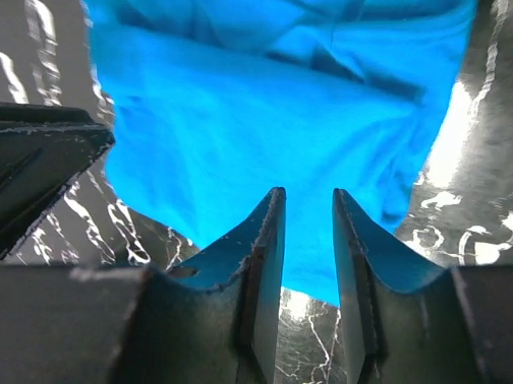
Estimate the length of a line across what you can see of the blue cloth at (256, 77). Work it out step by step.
True size ≈ 22.4 cm
Edges: (87, 12), (431, 144)
Size in the image = sqrt((431 - 87)^2 + (144 - 12)^2) = 368 px
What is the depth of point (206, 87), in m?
0.217
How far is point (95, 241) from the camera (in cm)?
40.8
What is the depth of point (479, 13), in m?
0.194
